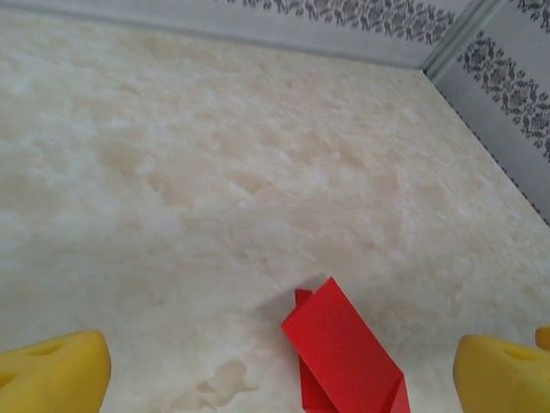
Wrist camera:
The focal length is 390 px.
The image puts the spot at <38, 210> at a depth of 0.30m.
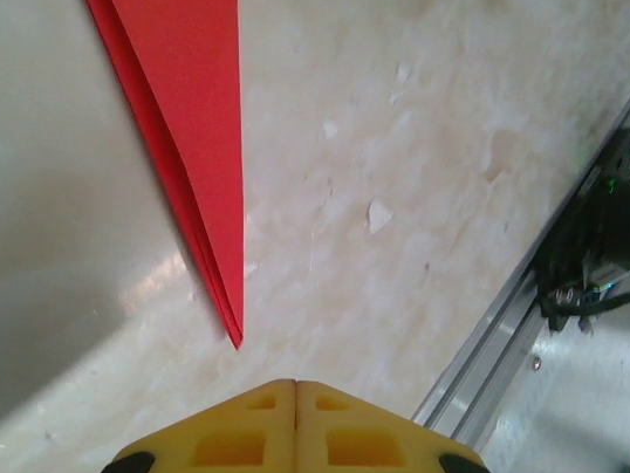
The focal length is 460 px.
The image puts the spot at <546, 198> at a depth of 0.31m.
